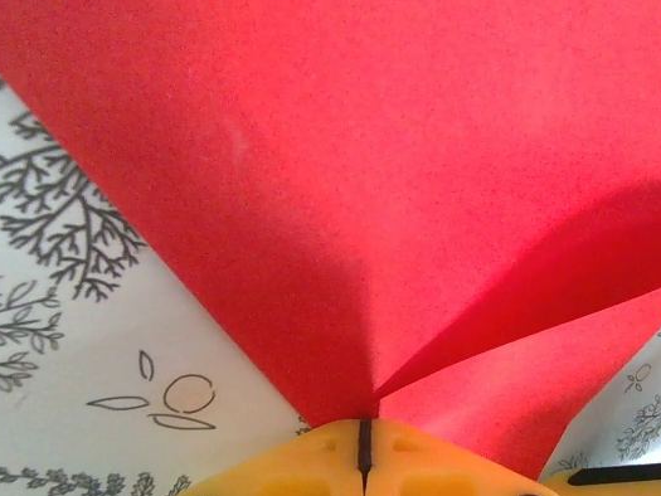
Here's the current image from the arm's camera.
Which one is deeper in the image, the surface at <270, 64> or the surface at <606, 161>? Farther: the surface at <606, 161>
How far is the surface at <431, 3> from where the picture was taken? Roughly 67 mm from the viewpoint.
Give me the depth of the surface at <398, 97>. Depth: 70 mm.
Where along the depth axis is the surface at <242, 142>, counting from the camera? Estimated at 64 mm.
i need the depth for the surface at <307, 341> It's roughly 79 mm from the lens.
Give me the range from the camera to the surface at <74, 204>. Its depth is about 59 mm.
